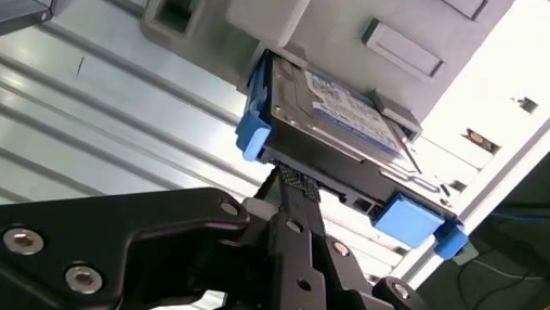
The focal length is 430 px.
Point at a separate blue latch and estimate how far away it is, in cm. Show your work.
Location: (406, 220)
Opposite edges: (383, 210), (463, 246)
Apparent size = √((463 − 383)² + (246 − 210)²) = 88 px
Actual size ≈ 4.1 cm
Depth = focal length × actual size / apparent size = 430 × 4.1 / 88 = 20.0 cm
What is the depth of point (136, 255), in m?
0.09
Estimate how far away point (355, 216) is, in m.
0.39
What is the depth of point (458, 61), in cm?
30.2
